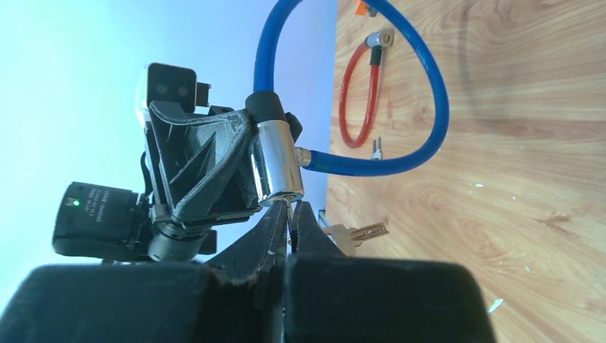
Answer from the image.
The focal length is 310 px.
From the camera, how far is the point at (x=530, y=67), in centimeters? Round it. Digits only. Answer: 23
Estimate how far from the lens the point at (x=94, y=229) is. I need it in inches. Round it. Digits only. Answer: 10
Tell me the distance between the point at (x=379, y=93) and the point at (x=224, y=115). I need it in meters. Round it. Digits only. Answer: 0.38
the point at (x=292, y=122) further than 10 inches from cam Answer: No
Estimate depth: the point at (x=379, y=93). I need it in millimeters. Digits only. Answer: 493
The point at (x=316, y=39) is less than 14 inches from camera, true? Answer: No
